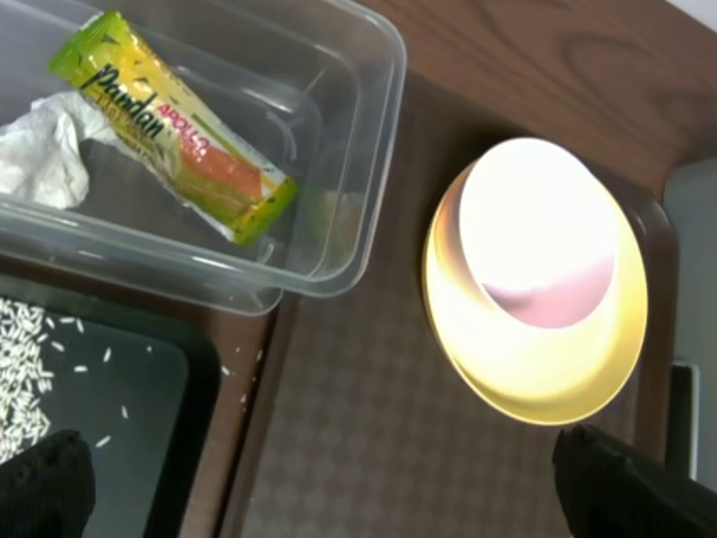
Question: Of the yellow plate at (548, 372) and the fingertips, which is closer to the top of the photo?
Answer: The yellow plate at (548, 372) is nearer the top of the photo than the fingertips.

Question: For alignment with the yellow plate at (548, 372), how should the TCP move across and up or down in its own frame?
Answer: Aligning the claw with the yellow plate at (548, 372) in the gripper frame takes 15.6 cm right and 15.9 cm down.

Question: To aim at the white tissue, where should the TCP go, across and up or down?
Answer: The offset is 13.4 cm left and 0.4 cm up.

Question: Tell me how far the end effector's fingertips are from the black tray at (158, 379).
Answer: 21.2 cm from the fingertips.

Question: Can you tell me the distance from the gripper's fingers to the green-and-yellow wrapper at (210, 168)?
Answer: approx 22.7 cm

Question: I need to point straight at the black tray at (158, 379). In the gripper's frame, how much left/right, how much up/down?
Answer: To center the black tray at (158, 379) on the tool axis, the gripper moves 8.6 cm left and 10.9 cm down.

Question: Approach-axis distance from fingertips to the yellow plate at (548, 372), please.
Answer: 23.2 cm.

